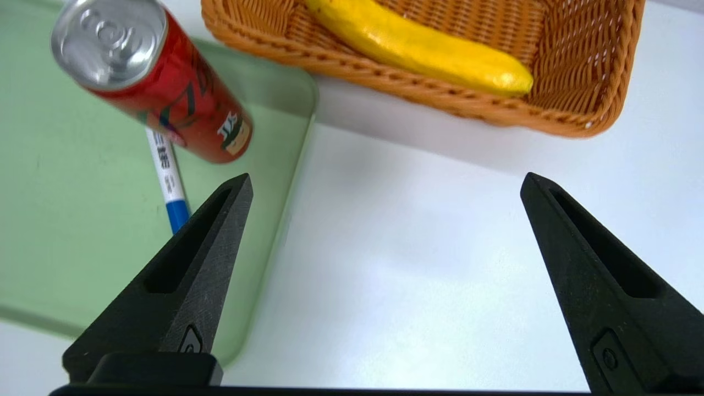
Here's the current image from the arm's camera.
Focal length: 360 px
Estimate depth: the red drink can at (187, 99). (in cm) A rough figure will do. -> 20 centimetres
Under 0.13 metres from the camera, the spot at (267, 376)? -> No
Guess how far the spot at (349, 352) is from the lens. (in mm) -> 290 millimetres
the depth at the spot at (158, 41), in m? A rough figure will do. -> 0.17 metres
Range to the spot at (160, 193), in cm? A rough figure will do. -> 30 centimetres
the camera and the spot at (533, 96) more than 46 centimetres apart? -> No
